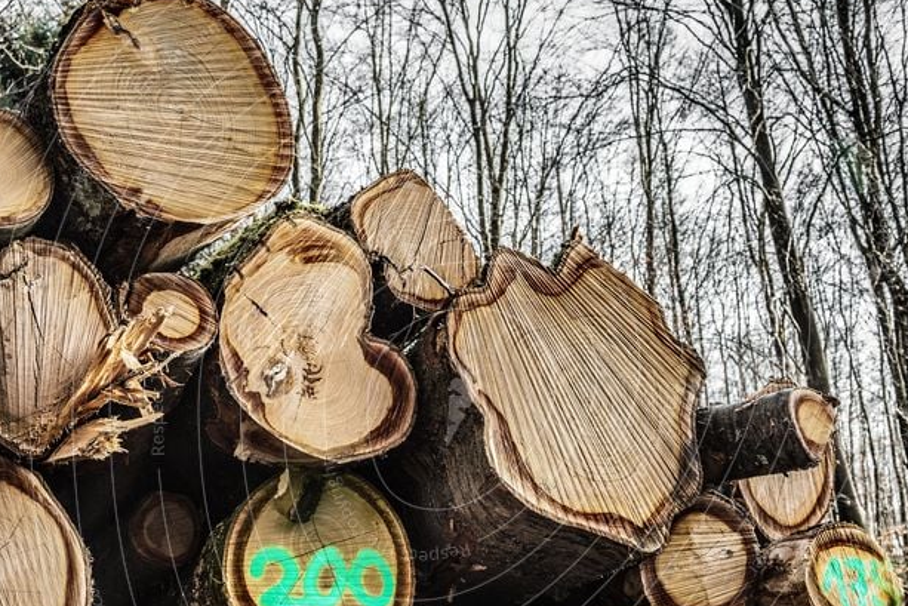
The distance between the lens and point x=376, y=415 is 262 cm.
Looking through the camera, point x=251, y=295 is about 260 cm away.
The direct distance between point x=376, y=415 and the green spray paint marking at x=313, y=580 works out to 30 cm.
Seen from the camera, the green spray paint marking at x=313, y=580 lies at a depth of 255 cm.
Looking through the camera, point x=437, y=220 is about 304 cm away.
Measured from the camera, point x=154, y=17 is 253 cm away.
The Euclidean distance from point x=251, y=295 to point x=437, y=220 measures 57 cm.
